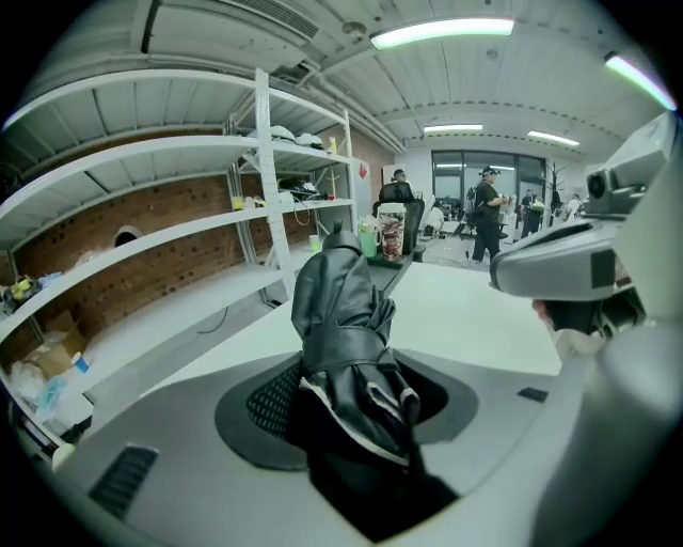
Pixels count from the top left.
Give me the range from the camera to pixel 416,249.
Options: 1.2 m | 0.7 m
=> 1.2 m
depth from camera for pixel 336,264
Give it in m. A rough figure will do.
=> 0.1 m
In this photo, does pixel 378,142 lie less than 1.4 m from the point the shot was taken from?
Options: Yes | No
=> No
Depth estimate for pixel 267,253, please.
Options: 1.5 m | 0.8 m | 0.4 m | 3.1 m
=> 1.5 m
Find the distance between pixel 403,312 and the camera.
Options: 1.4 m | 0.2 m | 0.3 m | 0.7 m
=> 0.3 m
